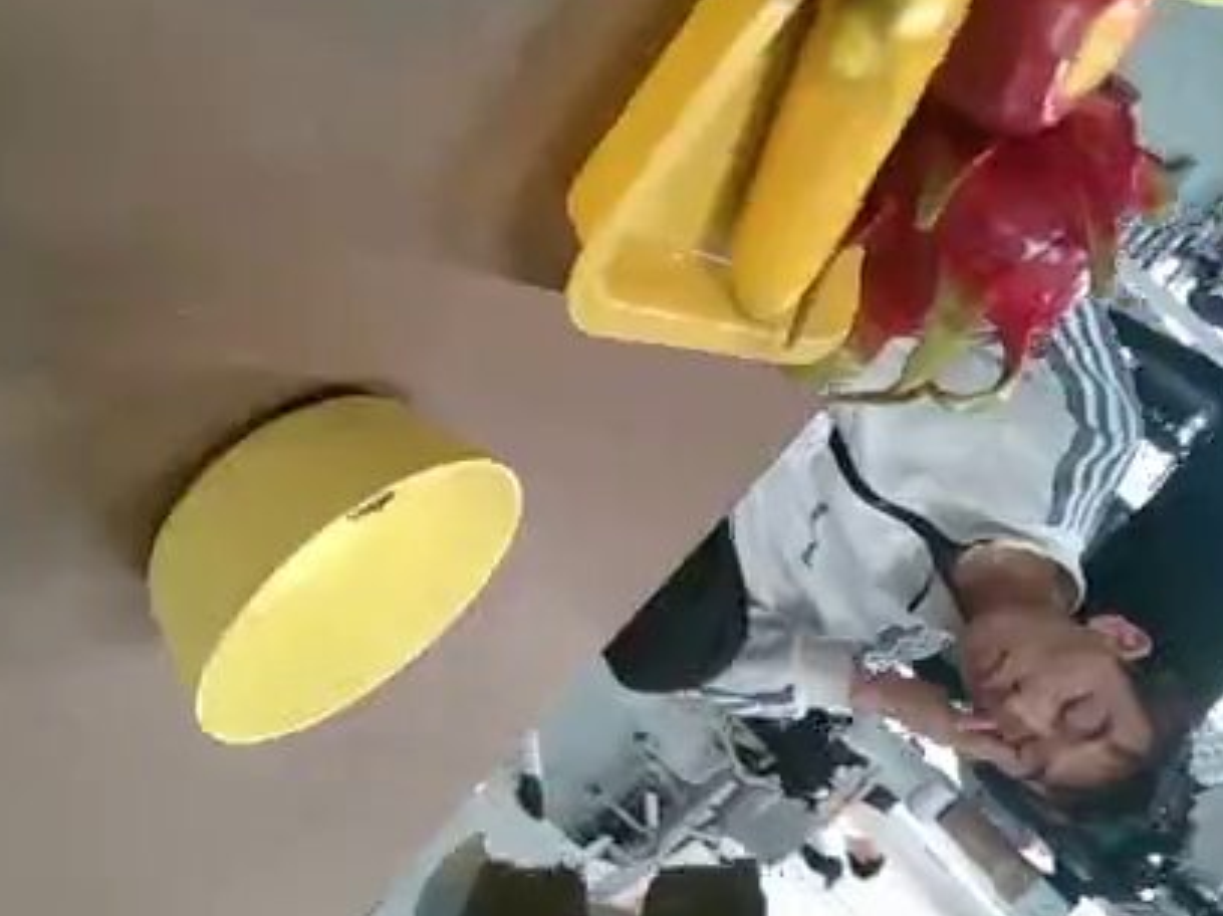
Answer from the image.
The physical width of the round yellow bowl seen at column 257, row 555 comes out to 10 centimetres.
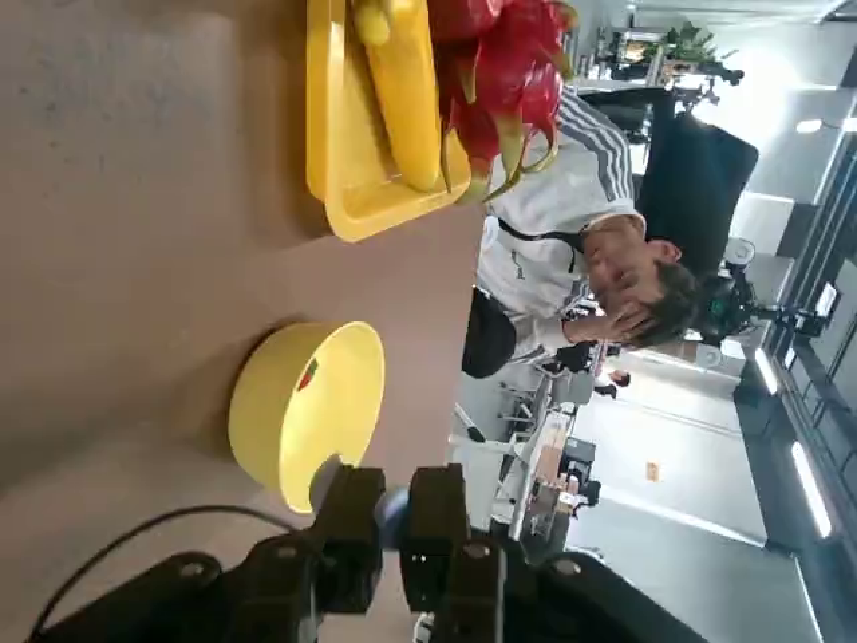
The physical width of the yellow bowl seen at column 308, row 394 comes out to 11 centimetres.
